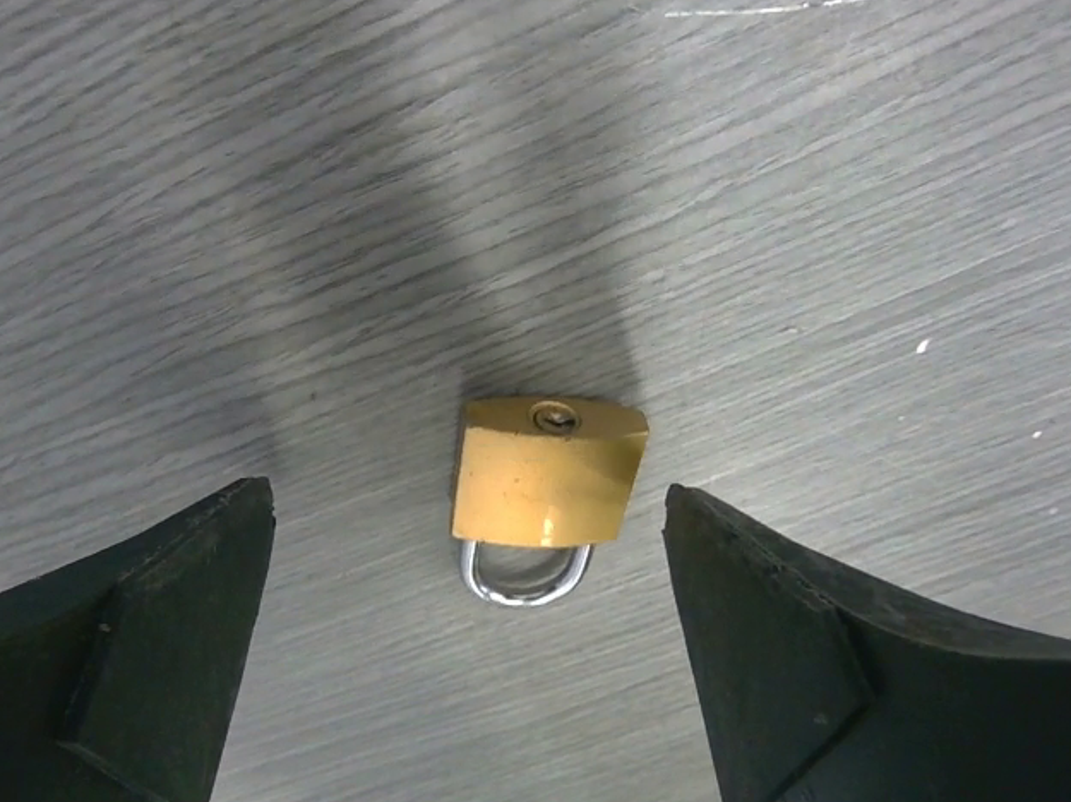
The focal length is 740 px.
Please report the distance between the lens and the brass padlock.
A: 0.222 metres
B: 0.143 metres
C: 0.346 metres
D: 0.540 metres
B
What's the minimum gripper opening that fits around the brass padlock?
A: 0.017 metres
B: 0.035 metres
B
